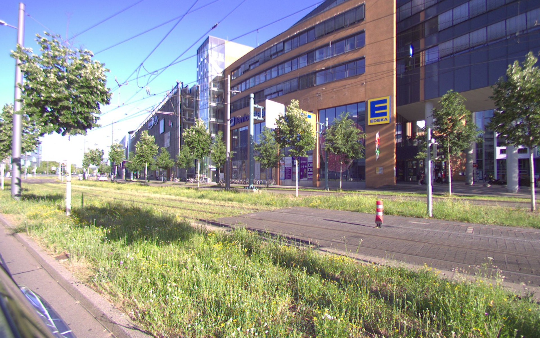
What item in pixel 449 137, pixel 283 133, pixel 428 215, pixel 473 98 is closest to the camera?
pixel 428 215

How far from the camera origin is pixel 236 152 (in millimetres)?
54436

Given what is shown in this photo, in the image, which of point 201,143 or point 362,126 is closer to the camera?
point 201,143

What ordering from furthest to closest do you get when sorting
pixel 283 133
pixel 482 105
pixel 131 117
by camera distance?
pixel 482 105
pixel 131 117
pixel 283 133

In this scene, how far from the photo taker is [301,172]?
4089 centimetres

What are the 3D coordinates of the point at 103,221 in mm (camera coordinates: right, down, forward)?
(-5202, 1648, 8976)

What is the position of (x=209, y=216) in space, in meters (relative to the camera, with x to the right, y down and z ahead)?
(-2.26, 1.89, 11.23)

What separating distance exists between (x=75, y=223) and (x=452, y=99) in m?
25.3

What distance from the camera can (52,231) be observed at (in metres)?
6.34

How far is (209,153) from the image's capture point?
1036 inches

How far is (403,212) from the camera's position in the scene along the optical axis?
12.0 metres

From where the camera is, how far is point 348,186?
35.4m

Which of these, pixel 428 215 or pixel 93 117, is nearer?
pixel 93 117

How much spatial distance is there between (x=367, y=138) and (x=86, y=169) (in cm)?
5482

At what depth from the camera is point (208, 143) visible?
25153 mm

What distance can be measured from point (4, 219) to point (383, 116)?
107 ft

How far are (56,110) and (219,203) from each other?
9566mm

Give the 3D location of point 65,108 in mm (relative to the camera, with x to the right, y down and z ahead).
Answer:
(-6031, -1730, 8464)

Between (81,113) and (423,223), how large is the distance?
11.6 metres

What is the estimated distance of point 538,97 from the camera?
1091 centimetres

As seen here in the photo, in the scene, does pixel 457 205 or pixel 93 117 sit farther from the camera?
pixel 457 205

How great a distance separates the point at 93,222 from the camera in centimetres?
840

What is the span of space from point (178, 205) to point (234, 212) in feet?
14.8
